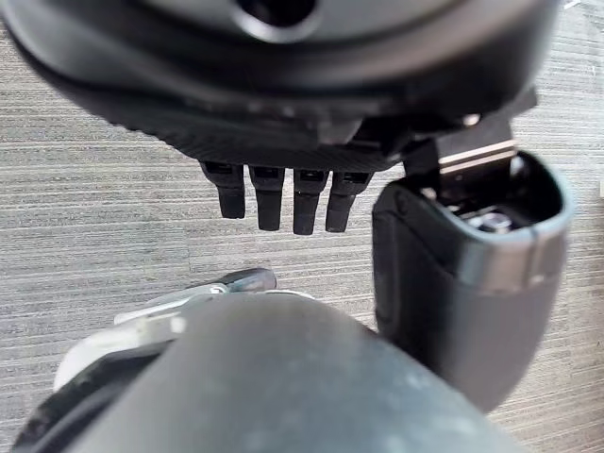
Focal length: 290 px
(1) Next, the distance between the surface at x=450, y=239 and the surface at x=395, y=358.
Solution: 3.1 cm
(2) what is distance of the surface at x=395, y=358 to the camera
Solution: 6.8 cm
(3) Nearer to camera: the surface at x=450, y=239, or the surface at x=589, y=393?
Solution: the surface at x=450, y=239
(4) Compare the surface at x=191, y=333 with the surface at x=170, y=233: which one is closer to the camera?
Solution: the surface at x=191, y=333
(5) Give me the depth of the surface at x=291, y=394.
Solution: 5.6 cm
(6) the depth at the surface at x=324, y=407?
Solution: 5.4 cm
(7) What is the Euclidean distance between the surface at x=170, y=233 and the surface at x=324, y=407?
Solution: 63.4 cm
